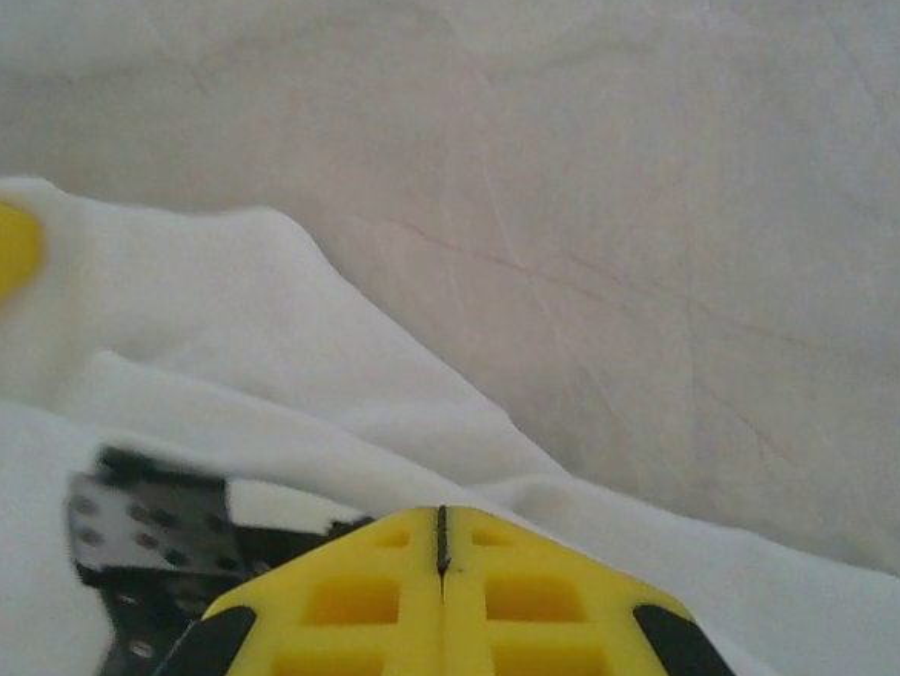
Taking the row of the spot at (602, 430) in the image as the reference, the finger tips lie below it.
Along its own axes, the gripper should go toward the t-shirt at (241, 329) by 1.8 in to the left and 0.2 in up.
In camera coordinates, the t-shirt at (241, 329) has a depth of 5.6 in.
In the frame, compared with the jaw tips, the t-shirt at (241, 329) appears higher.
